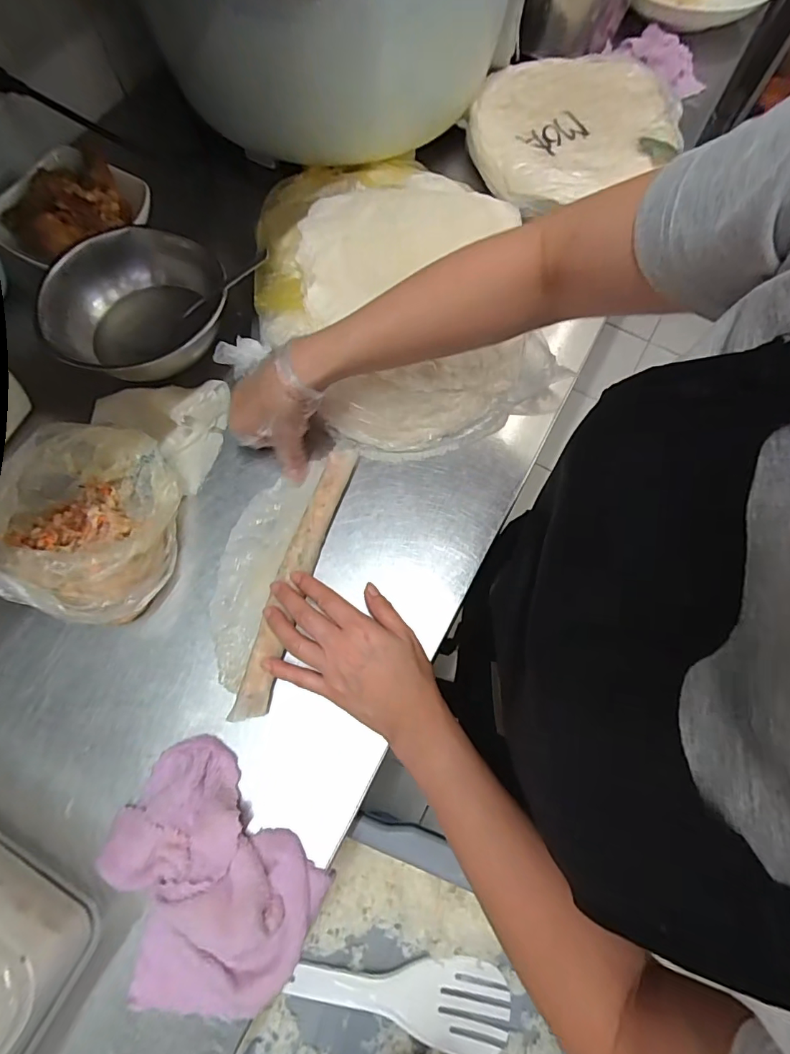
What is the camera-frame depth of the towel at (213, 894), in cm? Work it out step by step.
Edge pixels: (213, 736), (213, 1017)
Real span across the view ≈ 20.2 cm
Span in the image = 1017 - 736 = 281 px
Focal length ≈ 480 px
Depth = focal length · real span / span in the image = 480 · 20.2 / 281 = 34.5 cm
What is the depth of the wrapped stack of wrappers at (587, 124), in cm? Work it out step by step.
Edge pixels: (472, 162), (665, 84)
Real span across the view ≈ 25.7 cm
Span in the image = √((665 - 472)² + (162 - 84)²) = 208 px
Depth = focal length · real span / span in the image = 480 · 25.7 / 208 = 59.3 cm
